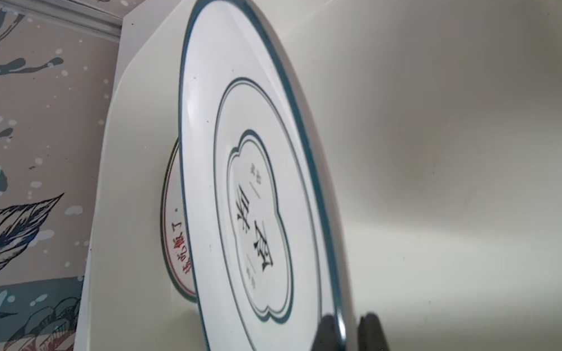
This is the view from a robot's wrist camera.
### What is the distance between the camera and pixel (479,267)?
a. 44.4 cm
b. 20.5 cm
b

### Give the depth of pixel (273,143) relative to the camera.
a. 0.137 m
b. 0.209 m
a

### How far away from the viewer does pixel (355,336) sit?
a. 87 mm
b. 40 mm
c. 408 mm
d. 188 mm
a

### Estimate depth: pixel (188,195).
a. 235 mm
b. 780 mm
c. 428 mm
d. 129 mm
a

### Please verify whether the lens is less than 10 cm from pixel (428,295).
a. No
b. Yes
a

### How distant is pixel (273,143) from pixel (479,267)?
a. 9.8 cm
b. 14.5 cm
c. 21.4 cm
b

